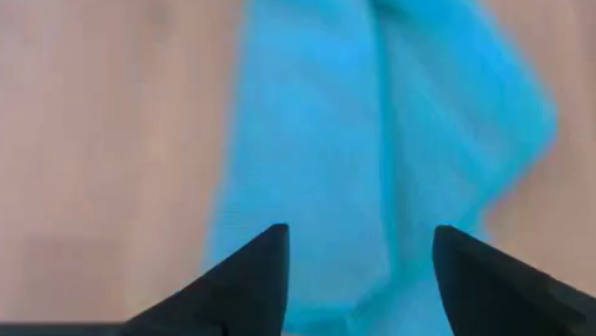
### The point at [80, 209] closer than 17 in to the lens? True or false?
true

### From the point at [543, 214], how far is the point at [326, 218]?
about 4.2 in

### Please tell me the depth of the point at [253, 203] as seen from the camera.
about 7.2 in

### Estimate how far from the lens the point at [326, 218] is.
about 7.0 in

